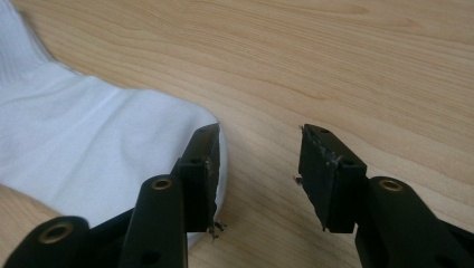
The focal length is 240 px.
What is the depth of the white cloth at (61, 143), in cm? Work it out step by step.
Physical size ~ 8.5 cm
Endpoints: (33, 196), (97, 79)
Size in pixels = sqrt((97 - 33)**2 + (196 - 79)**2) = 133 px
Depth = focal length * physical size / size in pixels = 240 * 8.5 / 133 = 15.3 cm
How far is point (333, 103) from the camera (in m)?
0.156
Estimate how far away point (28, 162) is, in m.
0.150
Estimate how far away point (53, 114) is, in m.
0.163
